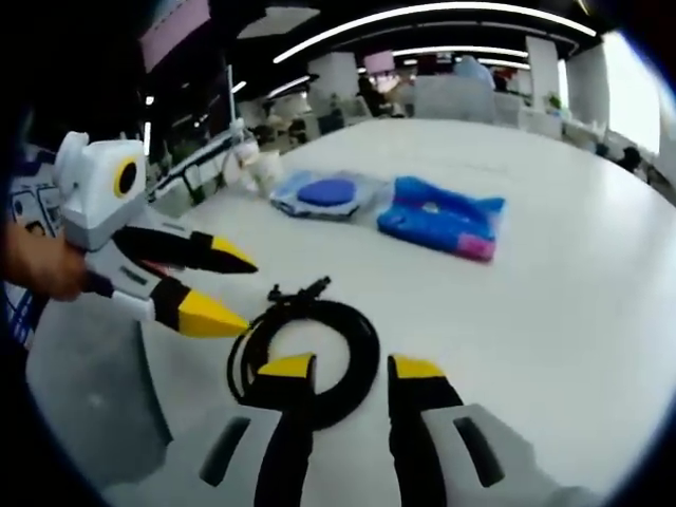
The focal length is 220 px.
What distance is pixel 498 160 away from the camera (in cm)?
36.5

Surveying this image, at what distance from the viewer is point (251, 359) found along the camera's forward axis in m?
0.15

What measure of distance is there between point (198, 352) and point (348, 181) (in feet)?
1.05

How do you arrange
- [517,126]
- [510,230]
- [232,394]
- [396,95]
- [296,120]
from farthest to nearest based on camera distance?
[296,120], [396,95], [517,126], [510,230], [232,394]

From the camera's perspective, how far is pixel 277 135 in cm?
416.1

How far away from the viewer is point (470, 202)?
0.21 metres

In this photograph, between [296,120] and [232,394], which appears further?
[296,120]

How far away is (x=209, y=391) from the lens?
137mm

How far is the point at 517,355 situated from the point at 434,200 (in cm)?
18.2

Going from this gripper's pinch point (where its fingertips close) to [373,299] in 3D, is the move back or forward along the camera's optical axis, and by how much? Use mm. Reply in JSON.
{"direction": "forward", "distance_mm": 56}

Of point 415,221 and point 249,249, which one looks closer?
point 415,221

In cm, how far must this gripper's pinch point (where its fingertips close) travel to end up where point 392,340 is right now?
3.1

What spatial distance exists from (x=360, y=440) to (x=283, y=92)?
641.3 centimetres

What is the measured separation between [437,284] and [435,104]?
1220mm

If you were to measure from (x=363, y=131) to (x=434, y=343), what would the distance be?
2.745ft

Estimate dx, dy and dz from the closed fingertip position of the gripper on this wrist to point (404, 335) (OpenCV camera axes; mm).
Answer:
(29, 1, 24)

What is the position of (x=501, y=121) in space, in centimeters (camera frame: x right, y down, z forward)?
(132.0, -116.7, 132.5)

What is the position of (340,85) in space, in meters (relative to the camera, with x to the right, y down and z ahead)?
(-0.178, -4.199, 4.274)

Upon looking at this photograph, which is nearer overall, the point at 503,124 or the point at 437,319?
the point at 437,319

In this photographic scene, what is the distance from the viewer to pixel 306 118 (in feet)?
12.16

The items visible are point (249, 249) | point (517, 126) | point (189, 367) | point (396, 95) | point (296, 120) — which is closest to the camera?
point (189, 367)

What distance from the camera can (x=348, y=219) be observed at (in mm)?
286

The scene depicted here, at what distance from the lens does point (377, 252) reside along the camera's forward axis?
22.5 centimetres

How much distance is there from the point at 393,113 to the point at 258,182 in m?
2.87

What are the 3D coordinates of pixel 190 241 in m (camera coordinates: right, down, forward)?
(-0.120, -0.012, 0.141)

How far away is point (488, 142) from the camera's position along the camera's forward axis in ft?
1.54

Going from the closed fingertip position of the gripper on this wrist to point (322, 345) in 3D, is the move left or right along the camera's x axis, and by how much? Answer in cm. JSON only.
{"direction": "left", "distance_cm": 3.0}
